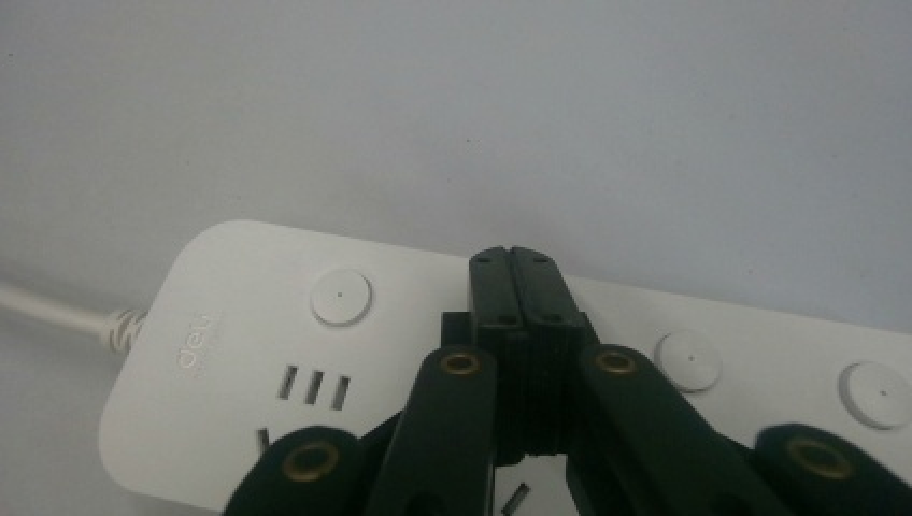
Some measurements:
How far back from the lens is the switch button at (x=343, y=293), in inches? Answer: Somewhere near 4.5 in.
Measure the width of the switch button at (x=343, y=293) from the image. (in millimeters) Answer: My estimate is 15 mm.
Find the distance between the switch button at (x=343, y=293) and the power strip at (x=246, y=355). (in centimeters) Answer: The distance is about 2.6 cm.
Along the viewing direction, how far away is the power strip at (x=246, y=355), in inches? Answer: The depth is 4.3 in.
